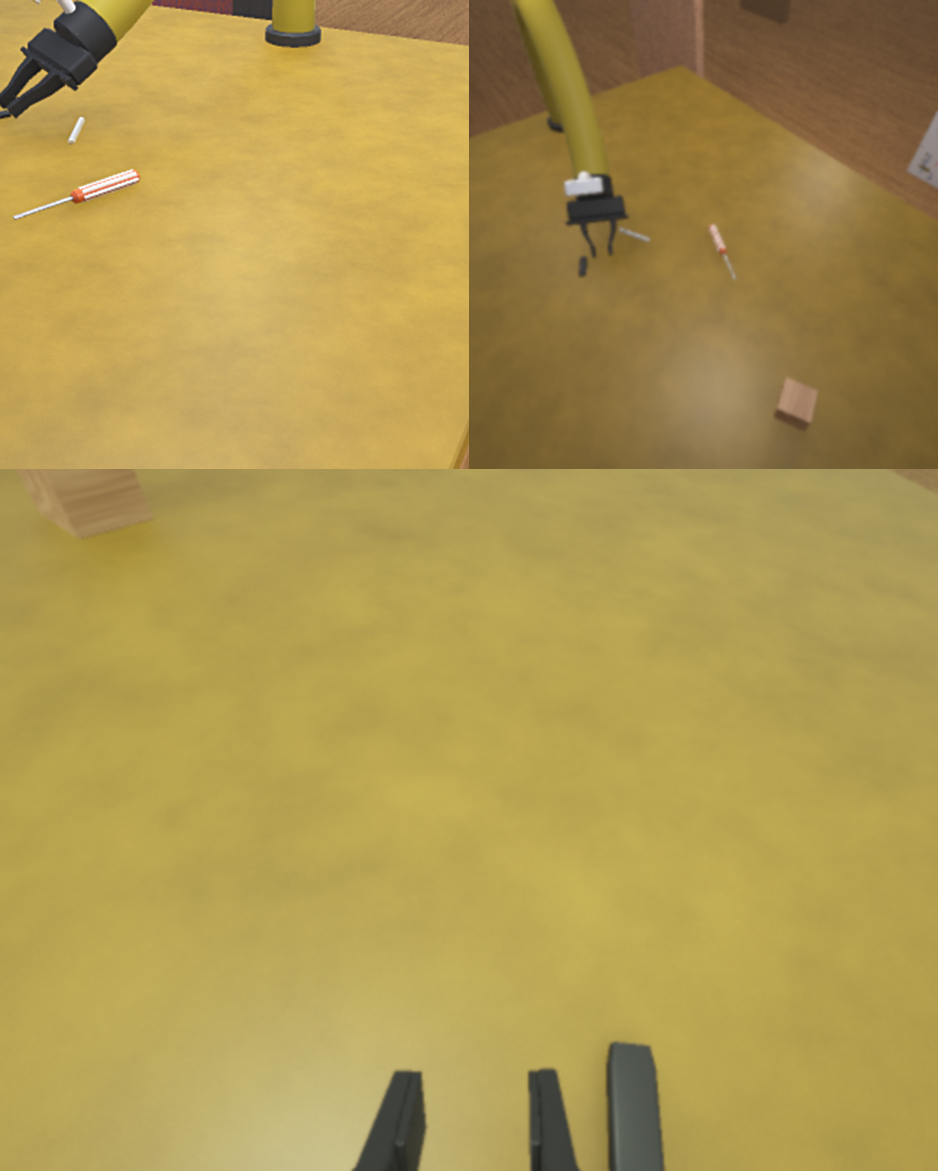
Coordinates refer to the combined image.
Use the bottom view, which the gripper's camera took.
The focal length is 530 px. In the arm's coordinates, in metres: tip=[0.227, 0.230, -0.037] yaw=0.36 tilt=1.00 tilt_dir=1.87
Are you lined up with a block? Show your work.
Block: pixel (87, 498)
Spot straight below the gripper: (472, 1121)
Gap right in the picture ≈ -0.232 m
Gap up in the picture ≈ 0.313 m
Picture right, in the arm's axes = (cos(yaw), sin(yaw)) = (cos(0.36), sin(0.36)) = (0.936, 0.352)
Picture up, in the arm's axes = (-sin(yaw), cos(yaw)) = (-0.352, 0.936)
Move = gap right · picture right + gap up · picture up = -0.232 · (0.936, 0.352) + 0.313 · (-0.352, 0.936) = (-0.327, 0.211) m
Target = tip + move = (0.227, 0.230) + (-0.327, 0.211) = (-0.100, 0.441) m
Length of the move = √((-0.327)² + 0.211²) = 0.389 m
Lined up (within 0.02 m)? 0.389 ≥ 0.02, so no
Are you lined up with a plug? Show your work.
Plug: pixel (635, 1140)
Spot straight below the gripper: (472, 1121)
Gap right in the picture ≈ 0.041 m
Gap up in the picture ≈ -0.005 m
Picture right, in the arm's axes = (cos(yaw), sin(yaw)) = (cos(0.36), sin(0.36)) = (0.936, 0.352)
Picture up, in the arm's axes = (-sin(yaw), cos(yaw)) = (-0.352, 0.936)
Move = gap right · picture right + gap up · picture up = 0.041 · (0.936, 0.352) + (-0.005) · (-0.352, 0.936) = (0.040, 0.010) m
Target = tip + move = (0.227, 0.230) + (0.040, 0.010) = (0.267, 0.240) m
Length of the move = √(0.040² + 0.010²) = 0.041 m
Lined up (within 0.02 m)? 0.041 ≥ 0.02, so no
